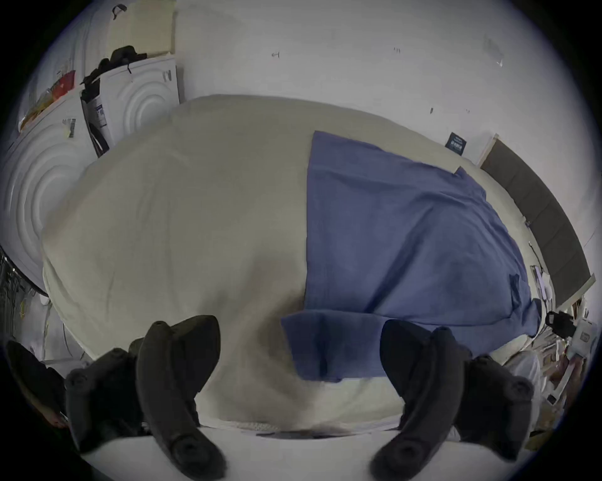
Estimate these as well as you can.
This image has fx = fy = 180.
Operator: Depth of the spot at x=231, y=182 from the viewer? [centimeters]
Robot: 25
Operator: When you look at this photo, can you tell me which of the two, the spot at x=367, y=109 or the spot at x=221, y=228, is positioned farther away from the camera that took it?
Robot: spot at x=367, y=109
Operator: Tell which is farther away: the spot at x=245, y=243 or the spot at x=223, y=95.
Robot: spot at x=223, y=95
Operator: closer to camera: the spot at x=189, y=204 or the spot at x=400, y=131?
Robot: spot at x=189, y=204
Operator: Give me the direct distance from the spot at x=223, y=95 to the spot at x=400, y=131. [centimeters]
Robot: 99
